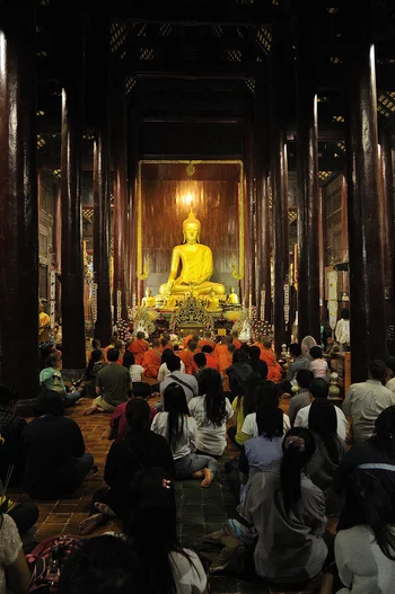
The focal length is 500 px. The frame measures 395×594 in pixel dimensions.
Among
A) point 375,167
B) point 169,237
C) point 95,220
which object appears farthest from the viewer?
point 169,237

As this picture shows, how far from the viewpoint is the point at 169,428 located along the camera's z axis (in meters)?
4.08

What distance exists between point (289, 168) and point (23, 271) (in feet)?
48.8

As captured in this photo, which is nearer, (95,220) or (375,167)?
(375,167)

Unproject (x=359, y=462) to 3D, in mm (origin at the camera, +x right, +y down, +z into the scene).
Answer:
(859, 881, 2669)

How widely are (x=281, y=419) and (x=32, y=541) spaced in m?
1.69

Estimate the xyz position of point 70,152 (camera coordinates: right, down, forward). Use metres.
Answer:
(-2.39, -2.72, 9.52)

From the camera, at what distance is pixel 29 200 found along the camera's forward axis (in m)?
6.66

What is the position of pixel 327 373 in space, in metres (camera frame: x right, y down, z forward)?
(1.83, 1.08, 7.09)

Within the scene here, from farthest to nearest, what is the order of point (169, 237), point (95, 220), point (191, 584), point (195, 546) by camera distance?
point (169, 237), point (95, 220), point (195, 546), point (191, 584)

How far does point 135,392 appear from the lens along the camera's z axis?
443cm

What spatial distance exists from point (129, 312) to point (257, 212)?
5.34 meters

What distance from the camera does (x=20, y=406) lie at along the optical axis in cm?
646

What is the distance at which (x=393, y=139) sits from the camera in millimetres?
14757

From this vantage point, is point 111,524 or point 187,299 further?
point 187,299

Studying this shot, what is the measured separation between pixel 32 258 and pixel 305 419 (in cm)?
439

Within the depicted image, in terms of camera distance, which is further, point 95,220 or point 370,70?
point 95,220

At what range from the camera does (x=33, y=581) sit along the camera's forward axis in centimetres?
205

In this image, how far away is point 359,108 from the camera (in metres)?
7.27

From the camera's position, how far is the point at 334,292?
1516 cm

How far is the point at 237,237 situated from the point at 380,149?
7934 millimetres

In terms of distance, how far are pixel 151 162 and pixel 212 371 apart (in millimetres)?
17612

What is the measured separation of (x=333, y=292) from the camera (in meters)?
15.2
